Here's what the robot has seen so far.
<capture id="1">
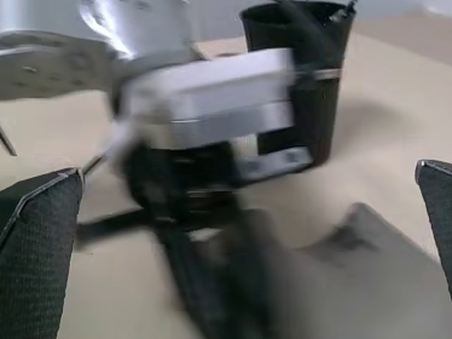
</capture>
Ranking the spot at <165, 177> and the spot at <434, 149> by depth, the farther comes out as the spot at <434, 149>.
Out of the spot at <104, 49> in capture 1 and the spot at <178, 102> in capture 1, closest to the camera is the spot at <178, 102> in capture 1.
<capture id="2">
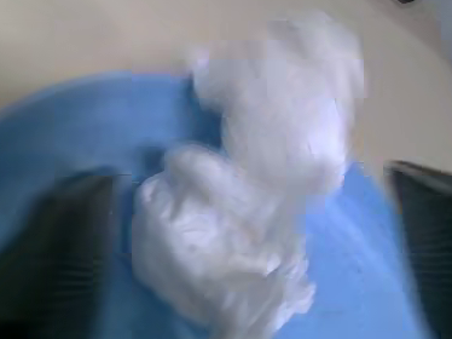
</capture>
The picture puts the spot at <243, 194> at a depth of 127mm.
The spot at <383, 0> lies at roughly 476mm from the camera.
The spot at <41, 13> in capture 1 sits 205mm from the camera.
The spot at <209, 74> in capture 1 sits 177mm from the camera.
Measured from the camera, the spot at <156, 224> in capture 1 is 219mm away.
